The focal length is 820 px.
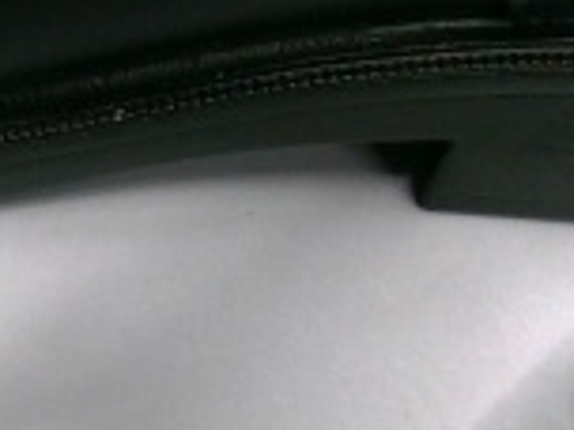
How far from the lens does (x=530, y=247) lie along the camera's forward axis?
13.3 centimetres

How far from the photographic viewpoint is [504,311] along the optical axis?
4.96 inches

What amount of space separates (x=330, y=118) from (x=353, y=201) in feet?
0.096

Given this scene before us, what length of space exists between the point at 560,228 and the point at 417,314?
2.8 centimetres

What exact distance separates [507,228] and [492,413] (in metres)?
0.030

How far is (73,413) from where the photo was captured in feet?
0.352

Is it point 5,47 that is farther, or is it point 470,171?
point 470,171

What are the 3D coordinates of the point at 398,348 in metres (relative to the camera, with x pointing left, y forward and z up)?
(-0.015, 0.120, -0.019)

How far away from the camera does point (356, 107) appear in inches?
4.04

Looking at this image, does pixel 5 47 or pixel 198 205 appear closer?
pixel 5 47

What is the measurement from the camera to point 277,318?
0.119 m

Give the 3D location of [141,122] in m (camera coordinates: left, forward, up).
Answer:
(0.018, 0.101, 0.011)

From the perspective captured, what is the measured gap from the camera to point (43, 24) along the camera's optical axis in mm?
94

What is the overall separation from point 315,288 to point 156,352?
25 mm

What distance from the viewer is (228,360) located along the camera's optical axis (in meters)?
0.115

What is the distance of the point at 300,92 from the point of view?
99mm

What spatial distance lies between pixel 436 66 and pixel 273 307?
0.041 meters

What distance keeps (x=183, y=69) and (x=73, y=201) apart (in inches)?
1.39

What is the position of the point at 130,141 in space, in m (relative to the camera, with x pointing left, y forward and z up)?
(0.020, 0.105, 0.009)

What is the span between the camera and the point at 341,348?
4.67 inches
